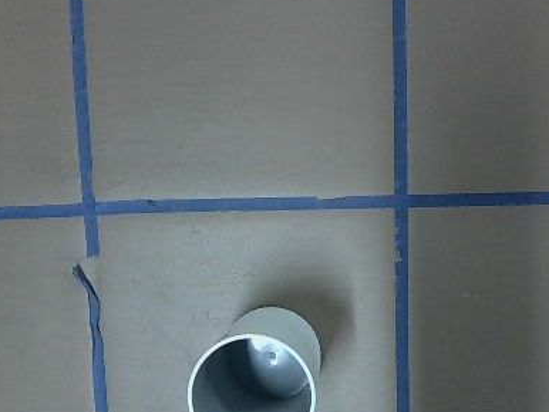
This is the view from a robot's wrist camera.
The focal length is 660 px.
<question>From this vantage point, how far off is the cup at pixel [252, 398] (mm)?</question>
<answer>507 mm.</answer>
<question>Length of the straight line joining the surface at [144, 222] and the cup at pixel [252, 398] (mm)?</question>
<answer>160 mm.</answer>
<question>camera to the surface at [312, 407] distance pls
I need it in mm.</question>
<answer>433 mm.</answer>
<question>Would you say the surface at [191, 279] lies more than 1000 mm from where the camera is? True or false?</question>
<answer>False.</answer>
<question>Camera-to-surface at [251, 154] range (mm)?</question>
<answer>506 mm.</answer>
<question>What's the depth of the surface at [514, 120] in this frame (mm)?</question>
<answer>477 mm.</answer>
